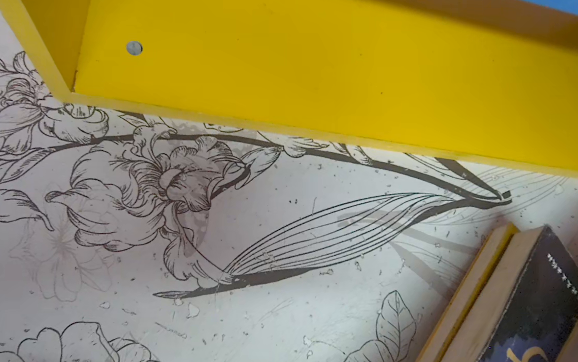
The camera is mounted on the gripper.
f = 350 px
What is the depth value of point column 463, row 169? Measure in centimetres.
The camera is 28.5 cm from point column 463, row 169.
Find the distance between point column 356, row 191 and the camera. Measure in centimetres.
25.1 cm or so.
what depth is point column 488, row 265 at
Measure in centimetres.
Maybe 24.2 cm.
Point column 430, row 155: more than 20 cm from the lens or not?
Yes.
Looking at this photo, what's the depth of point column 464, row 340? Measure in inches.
Approximately 8.1 in.
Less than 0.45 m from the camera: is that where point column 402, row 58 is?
Yes.
